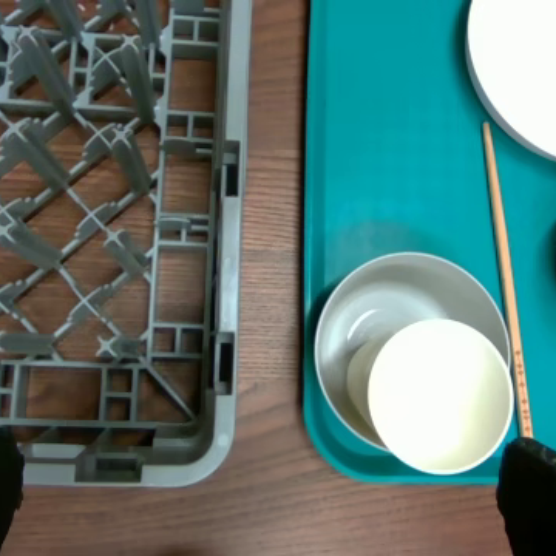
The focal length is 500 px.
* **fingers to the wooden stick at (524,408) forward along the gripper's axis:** 19.8 cm
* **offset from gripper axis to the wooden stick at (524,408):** 18.0 cm right, 15.8 cm down
